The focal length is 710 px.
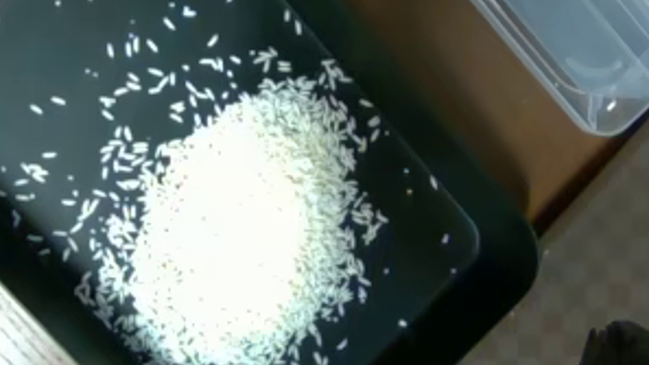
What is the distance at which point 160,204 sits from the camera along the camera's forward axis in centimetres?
33.1

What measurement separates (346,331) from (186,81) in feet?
0.473

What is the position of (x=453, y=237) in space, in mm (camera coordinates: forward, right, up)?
(369, 64, -27)

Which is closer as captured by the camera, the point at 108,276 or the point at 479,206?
the point at 108,276

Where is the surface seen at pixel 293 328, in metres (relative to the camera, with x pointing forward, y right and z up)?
(0.352, -0.016, -0.070)

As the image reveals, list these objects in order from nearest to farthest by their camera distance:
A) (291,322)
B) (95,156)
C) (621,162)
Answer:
(95,156) → (291,322) → (621,162)

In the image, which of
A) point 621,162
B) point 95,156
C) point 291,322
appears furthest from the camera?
point 621,162

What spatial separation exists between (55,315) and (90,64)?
0.380 feet

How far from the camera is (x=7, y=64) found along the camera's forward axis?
1.017ft

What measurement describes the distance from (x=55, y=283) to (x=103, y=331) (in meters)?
0.032

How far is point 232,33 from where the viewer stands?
1.095ft

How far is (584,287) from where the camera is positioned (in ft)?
1.273

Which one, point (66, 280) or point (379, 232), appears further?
point (379, 232)

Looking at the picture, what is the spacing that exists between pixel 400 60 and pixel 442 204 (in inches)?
2.97

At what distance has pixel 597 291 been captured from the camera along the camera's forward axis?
0.390 m

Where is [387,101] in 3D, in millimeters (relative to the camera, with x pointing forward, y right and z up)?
(354, 30, 41)

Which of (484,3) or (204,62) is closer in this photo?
(204,62)

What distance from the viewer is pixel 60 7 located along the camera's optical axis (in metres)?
0.313

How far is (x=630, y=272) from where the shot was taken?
0.394m

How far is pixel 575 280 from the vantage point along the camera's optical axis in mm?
387

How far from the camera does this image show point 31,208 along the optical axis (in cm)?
31.7

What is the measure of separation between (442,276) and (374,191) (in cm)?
5.6

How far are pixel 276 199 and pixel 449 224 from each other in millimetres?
89
